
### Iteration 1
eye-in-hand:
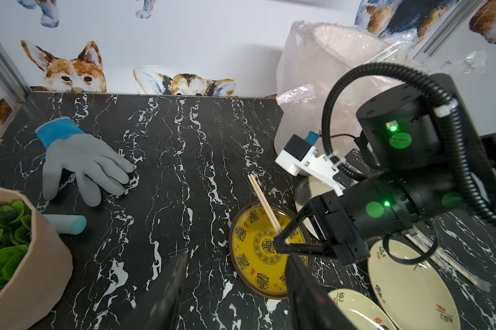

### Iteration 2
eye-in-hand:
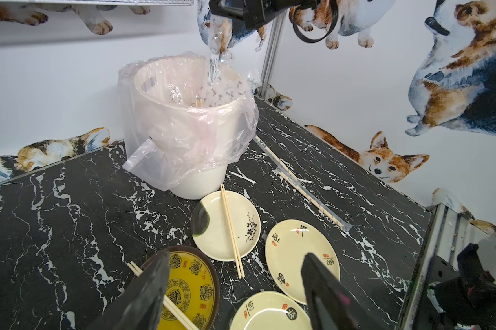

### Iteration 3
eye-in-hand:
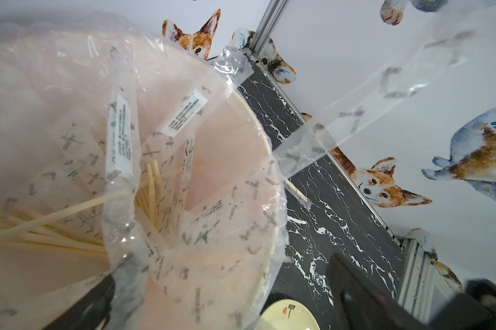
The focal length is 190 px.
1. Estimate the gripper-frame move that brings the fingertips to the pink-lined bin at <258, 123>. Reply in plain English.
Move 1.6 centimeters to the right, 4.4 centimeters up and 8.0 centimeters forward.
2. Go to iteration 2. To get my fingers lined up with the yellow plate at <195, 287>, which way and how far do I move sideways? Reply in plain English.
It's 7.3 centimeters to the left.
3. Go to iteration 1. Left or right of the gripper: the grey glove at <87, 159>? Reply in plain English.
I'd say left.
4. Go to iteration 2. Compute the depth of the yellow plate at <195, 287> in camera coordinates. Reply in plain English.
Depth: 33.0 centimeters.
